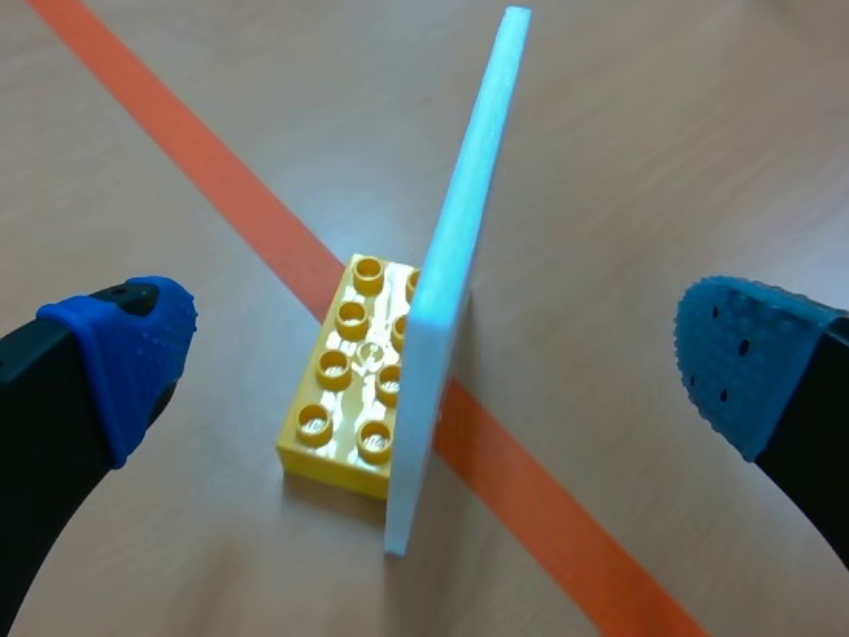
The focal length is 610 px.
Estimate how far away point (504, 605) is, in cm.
14.9
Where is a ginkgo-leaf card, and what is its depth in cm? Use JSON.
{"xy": [464, 251], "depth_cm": 8.4}
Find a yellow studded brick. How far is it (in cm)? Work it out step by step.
Pixel: (343, 392)
Edges: (329, 485), (363, 256)
Span in pixels = √((363 - 329)² + (485 - 256)²) = 232 px
Actual span ≈ 6.5 cm
Distance from the camera = focal length × actual span / span in pixels = 610 × 6.5 / 232 = 17.1 cm
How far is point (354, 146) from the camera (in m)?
0.235
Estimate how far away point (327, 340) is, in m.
0.167
